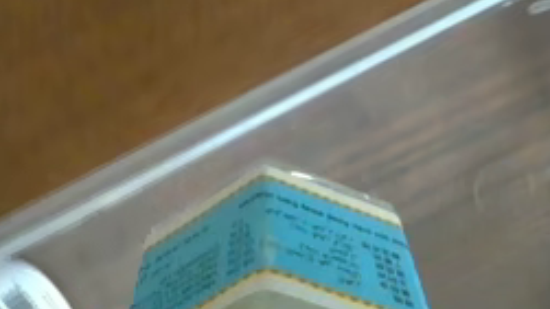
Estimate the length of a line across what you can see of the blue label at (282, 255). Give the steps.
Real span ≈ 3.8 cm
Endpoints: (141, 268), (405, 245)
Apparent span = sqrt((405 - 141)^2 + (268 - 245)^2) = 265 px
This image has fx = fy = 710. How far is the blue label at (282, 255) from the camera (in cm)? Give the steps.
Distance = focal length * real span / apparent span = 710 * 3.8 / 265 = 10.2 cm
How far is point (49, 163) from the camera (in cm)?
24.7
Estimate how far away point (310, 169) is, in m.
0.25
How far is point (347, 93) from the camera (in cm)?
24.4
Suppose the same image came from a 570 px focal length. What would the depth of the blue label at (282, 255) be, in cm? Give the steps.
Distance = focal length * real span / apparent span = 570 * 3.8 / 265 = 8.2 cm
